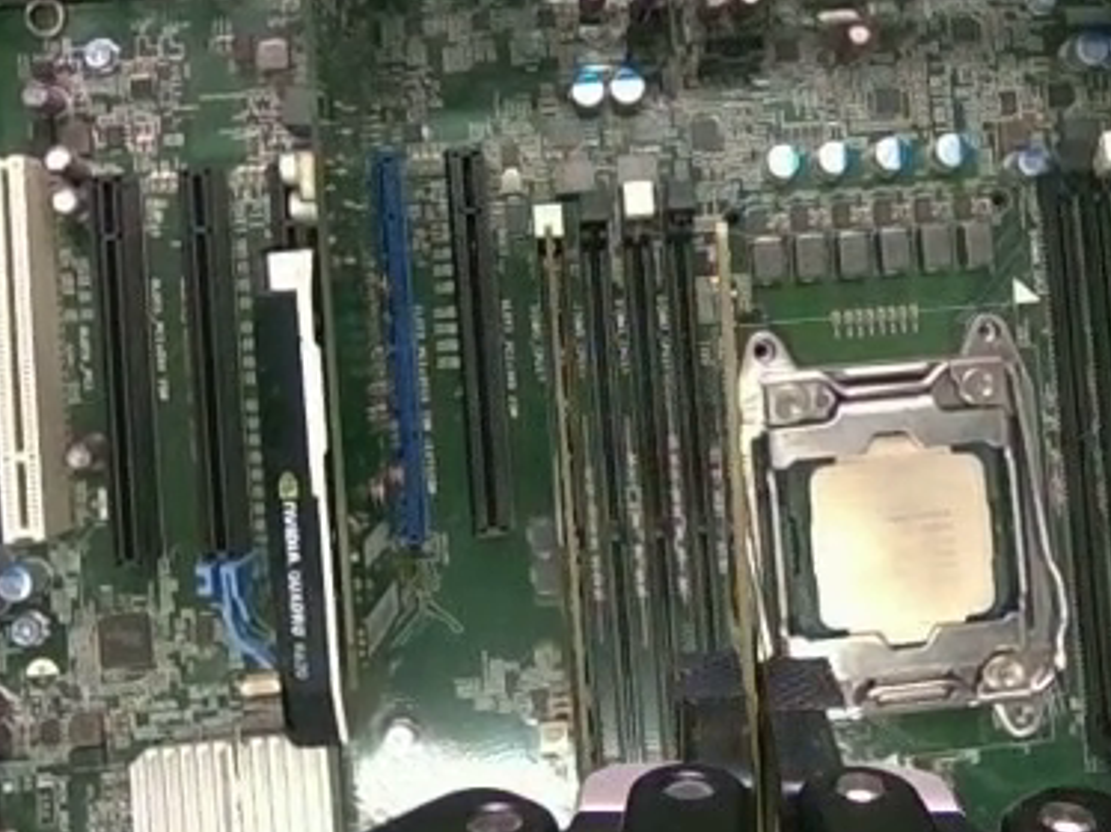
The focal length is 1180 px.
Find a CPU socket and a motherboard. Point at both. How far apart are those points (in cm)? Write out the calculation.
CPU socket: at (895, 476), depth ≈ 28.0 cm
Motherboard: at (414, 366), depth ≈ 27.8 cm
Gap across the image ≈ 11.7 cm
Depth gap = 28.0 - 27.8 = 0.2 cm
Distance = sqrt(gap across the image^2 + depth gap^2) = sqrt(11.7^2 + 0.2^2) = 11.7 cm
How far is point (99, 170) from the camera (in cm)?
27.5
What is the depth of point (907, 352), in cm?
28.8
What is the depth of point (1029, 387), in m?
0.289
